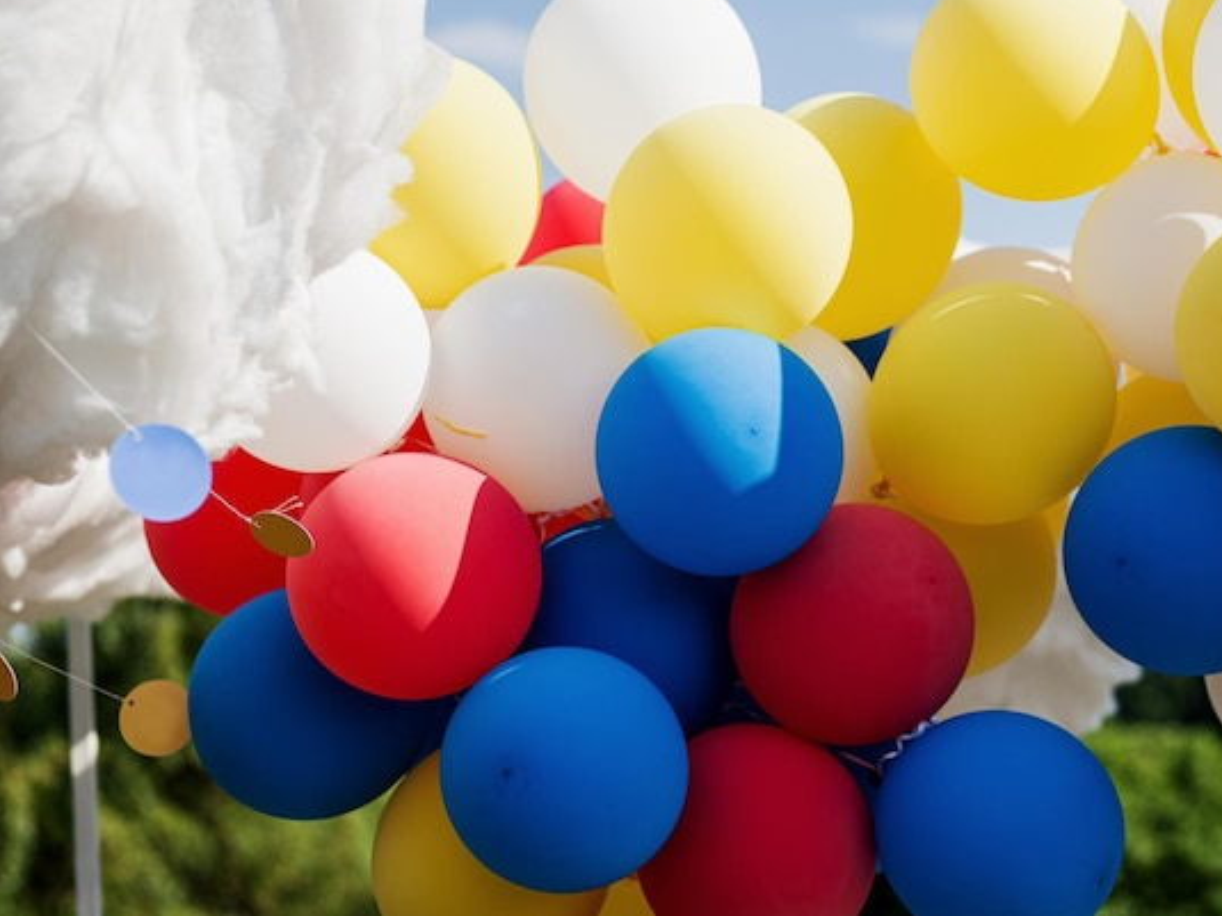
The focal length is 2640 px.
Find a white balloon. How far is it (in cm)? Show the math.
Location: (528, 380)
Edge pixels: (519, 503), (544, 266)
Size in pixels = √((544 - 519)² + (503 - 266)²) = 238 px
Actual size ≈ 23.8 cm
Distance = focal length × actual size / size in pixels = 2640 × 23.8 / 238 = 264.0 cm
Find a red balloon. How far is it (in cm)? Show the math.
Location: (414, 576)
Edge pixels: (314, 654), (512, 499)
Size in pixels = √((512 - 314)² + (654 - 499)²) = 251 px
Actual size ≈ 24.1 cm
Distance = focal length × actual size / size in pixels = 2640 × 24.1 / 251 = 253.5 cm
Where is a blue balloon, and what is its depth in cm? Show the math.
Location: (295, 720)
Edge pixels: (195, 663), (396, 780)
Size in pixels = √((396 - 195)² + (780 - 663)²) = 233 px
Actual size ≈ 23.5 cm
Distance = focal length × actual size / size in pixels = 2640 × 23.5 / 233 = 266.3 cm
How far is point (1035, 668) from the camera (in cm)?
318.8
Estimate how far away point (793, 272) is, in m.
2.565
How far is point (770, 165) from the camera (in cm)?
255.1
